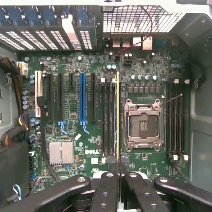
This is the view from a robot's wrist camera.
Query: Work out how far the processor socket at (143, 125) is from the camera's viewpoint.
Result: 0.334 m
Query: Compute the depth of the motherboard at (77, 132) in camera coordinates.
Result: 0.335 m
Query: From the camera, how far is the surface at (14, 134)?
Result: 0.269 m
Query: how far is it the motherboard at (77, 132) to the processor socket at (143, 125)
Result: 0.128 m
Query: Along the viewing direction, how far away is the surface at (187, 63)?
Result: 0.335 m
Query: How far away does the surface at (191, 150) sit from the point where this was shot?
Result: 0.333 m
Query: Which sits further from the lens, the surface at (161, 186) or the surface at (192, 91)?
Result: The surface at (192, 91)
